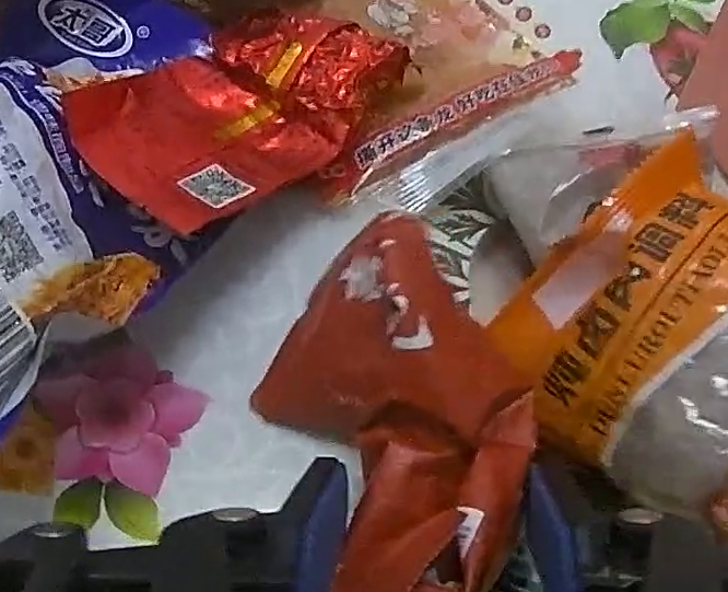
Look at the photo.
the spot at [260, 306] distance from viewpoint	214 millimetres
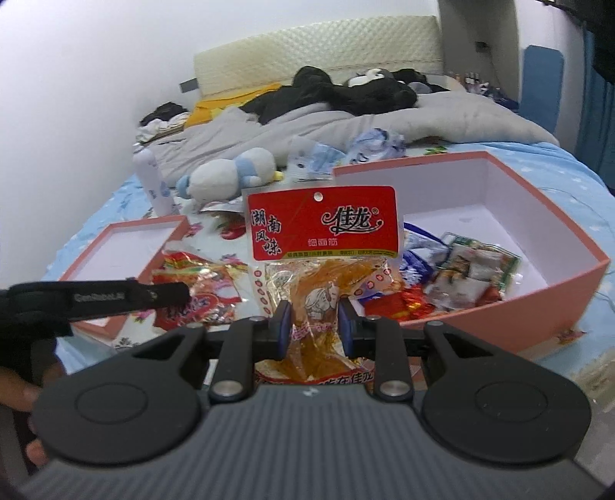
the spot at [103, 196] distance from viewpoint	1443 millimetres
